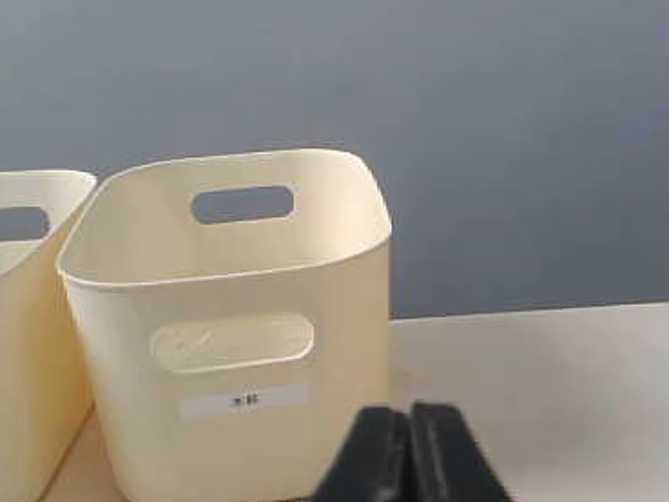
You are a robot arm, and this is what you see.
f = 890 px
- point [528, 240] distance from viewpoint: 99.2cm
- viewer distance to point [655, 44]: 90.3cm
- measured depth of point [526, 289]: 101.3cm
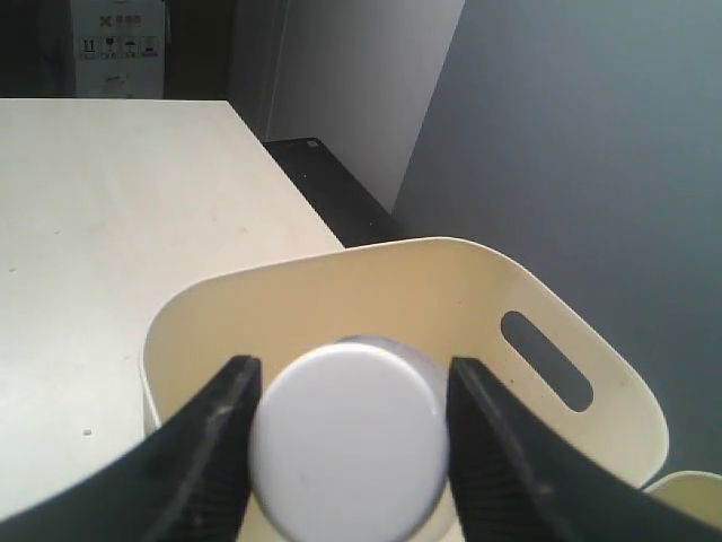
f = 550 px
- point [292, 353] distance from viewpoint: 34.2cm
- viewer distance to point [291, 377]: 9.7cm
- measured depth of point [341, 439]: 9.1cm
